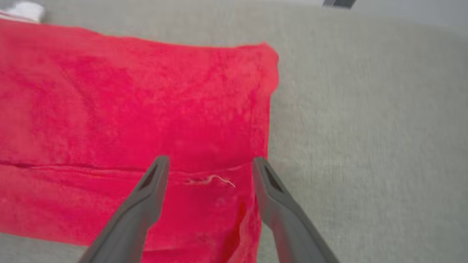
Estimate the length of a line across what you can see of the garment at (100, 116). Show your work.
True span: about 20.2 cm
Opposite edges: (81, 244), (112, 36)
Span in the image = sqrt((112 - 81)^2 + (244 - 36)^2) = 210 px
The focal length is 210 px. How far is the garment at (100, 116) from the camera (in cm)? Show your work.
Depth = focal length * true span / span in the image = 210 * 20.2 / 210 = 20.2 cm
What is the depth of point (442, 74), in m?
0.217
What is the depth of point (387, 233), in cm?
16.7
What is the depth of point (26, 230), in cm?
16.7
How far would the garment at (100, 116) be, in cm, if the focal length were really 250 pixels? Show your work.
Depth = focal length * true span / span in the image = 250 * 20.2 / 210 = 24.0 cm
